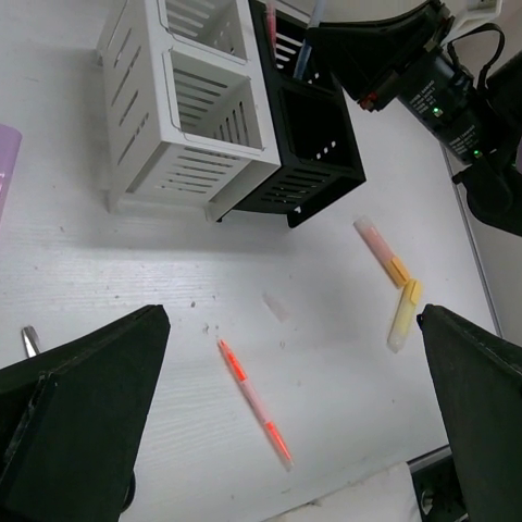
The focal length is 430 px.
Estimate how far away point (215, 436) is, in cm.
38.7
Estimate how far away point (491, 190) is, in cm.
38.4
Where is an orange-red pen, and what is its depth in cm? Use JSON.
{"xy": [253, 401], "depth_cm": 41.7}
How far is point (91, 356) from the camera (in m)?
0.10
